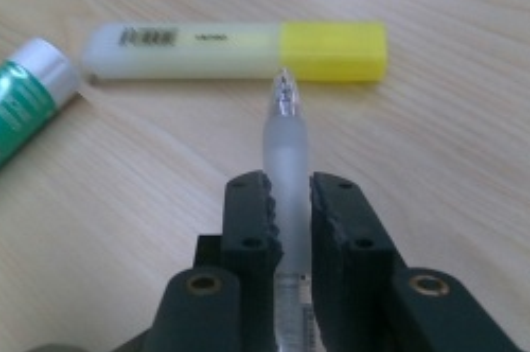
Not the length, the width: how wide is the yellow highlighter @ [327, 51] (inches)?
0.9 in
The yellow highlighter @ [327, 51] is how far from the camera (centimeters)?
17.2 cm
